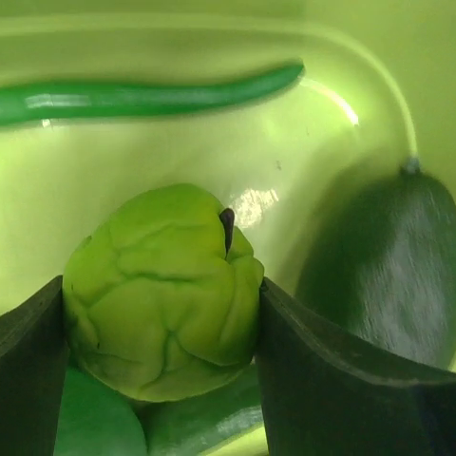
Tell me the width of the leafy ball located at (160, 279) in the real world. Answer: A grasp on the leafy ball located at (160, 279) requires a jaw opening of about 0.063 m.
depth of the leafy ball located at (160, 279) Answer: The leafy ball located at (160, 279) has a depth from the camera of 0.108 m.
